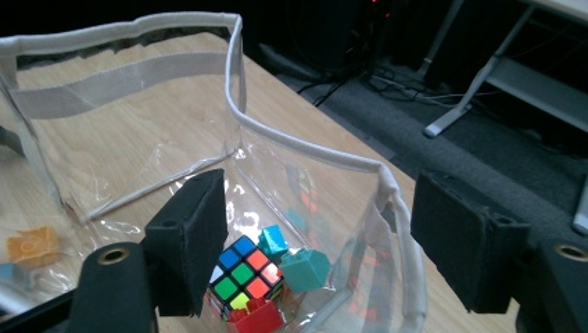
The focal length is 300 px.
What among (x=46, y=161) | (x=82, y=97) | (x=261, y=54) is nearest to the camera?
(x=82, y=97)

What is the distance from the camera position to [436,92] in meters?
1.88

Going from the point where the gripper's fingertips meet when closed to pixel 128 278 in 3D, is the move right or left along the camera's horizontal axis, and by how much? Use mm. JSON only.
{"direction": "left", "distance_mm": 39}

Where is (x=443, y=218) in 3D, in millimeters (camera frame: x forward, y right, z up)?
(82, 41, -14)

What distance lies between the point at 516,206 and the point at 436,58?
0.97 metres

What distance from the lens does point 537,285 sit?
6.1 centimetres

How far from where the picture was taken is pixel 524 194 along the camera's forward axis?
4.619 ft

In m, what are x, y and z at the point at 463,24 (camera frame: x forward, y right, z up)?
(1.635, 0.928, 0.776)

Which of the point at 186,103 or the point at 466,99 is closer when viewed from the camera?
the point at 186,103

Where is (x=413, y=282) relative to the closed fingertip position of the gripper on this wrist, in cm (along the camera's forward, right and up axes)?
(2.0, 4.4, -4.4)

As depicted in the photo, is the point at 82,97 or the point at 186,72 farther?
the point at 186,72

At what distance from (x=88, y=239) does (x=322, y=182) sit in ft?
0.93

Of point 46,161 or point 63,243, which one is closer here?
point 46,161

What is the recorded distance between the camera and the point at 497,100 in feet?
5.78

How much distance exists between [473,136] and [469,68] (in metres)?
0.44

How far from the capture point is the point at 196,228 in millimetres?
71

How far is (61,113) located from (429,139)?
1.62 meters

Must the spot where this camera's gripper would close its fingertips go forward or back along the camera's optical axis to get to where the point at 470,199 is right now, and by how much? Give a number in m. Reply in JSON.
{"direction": "back", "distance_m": 0.037}

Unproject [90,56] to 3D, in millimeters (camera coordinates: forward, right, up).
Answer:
(211, -143, 78)

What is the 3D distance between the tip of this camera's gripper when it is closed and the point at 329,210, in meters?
0.29

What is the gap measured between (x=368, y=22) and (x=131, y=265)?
186.9 cm

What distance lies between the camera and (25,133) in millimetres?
217

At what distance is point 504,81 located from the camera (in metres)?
1.55

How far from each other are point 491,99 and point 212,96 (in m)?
1.83

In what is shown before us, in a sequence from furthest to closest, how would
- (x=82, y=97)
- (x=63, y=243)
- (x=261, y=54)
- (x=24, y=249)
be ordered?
(x=261, y=54) > (x=63, y=243) > (x=24, y=249) > (x=82, y=97)

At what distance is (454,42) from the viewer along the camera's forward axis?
5.619 feet

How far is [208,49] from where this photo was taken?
283 mm
